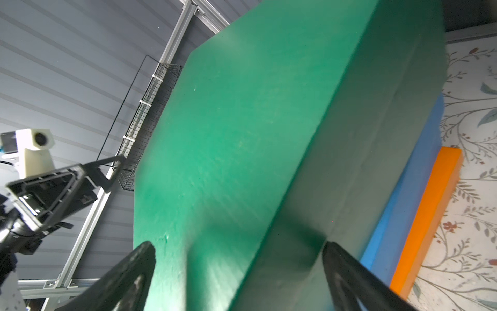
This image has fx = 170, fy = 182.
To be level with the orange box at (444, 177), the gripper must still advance 0.107 meters.
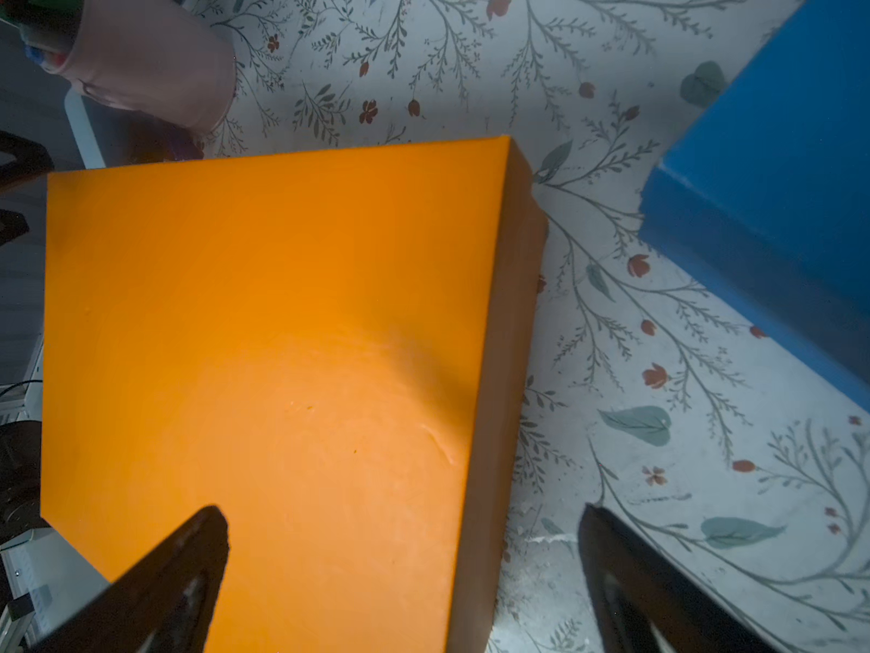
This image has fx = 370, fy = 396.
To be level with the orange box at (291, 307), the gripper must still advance 0.082 meters.
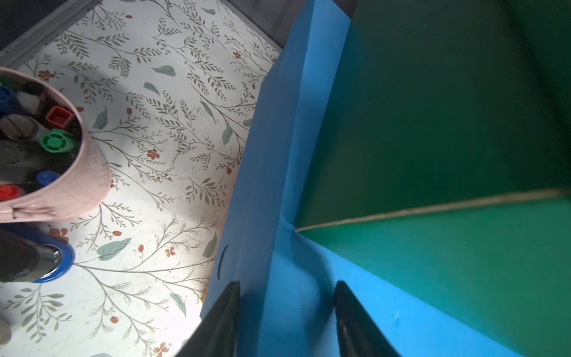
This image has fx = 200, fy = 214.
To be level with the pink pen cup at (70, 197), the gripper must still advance 0.085 meters.
